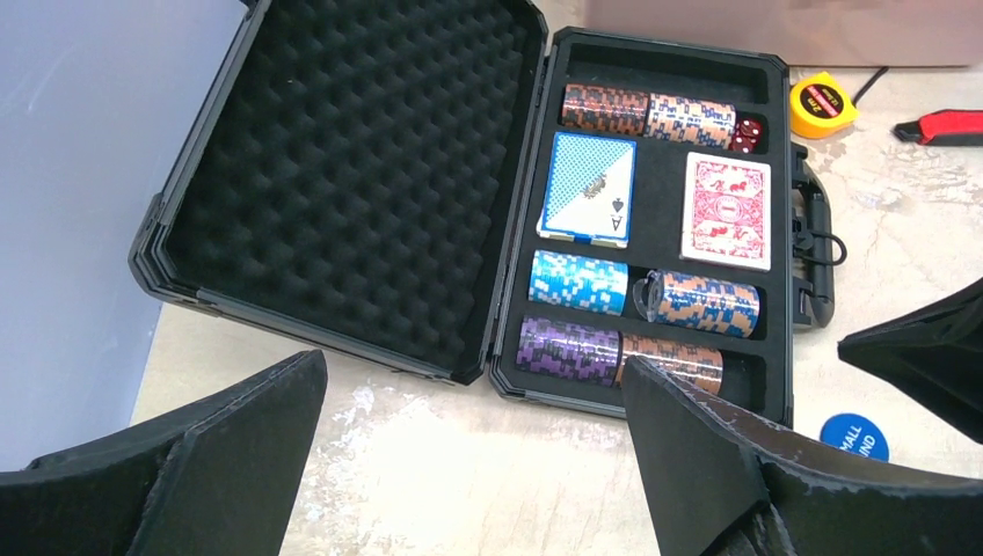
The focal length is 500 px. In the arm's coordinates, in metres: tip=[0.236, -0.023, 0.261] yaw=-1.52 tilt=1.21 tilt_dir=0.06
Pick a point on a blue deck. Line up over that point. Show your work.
Blue deck: pixel (589, 188)
Spot straight below the gripper: (495, 432)
Gap right in the image: about 0.075 m
Gap up in the image: about 0.182 m
Image right, in the arm's axes = (cos(yaw), sin(yaw)) = (cos(-1.52), sin(-1.52)) = (0.051, -0.999)
Image up, in the arm's axes = (-sin(yaw), cos(yaw)) = (0.999, 0.051)
Move = gap right * image right + gap up * image up = 0.075 * (0.051, -0.999) + 0.182 * (0.999, 0.051) = (0.186, -0.066) m
New position = tip + move = (0.236, -0.023) + (0.186, -0.066) = (0.422, -0.089) m
Length of the move = sqrt(0.186^2 + (-0.066)^2) = 0.197 m
Lined up before moving (within 0.02 m)? 0.197 >= 0.02, so no
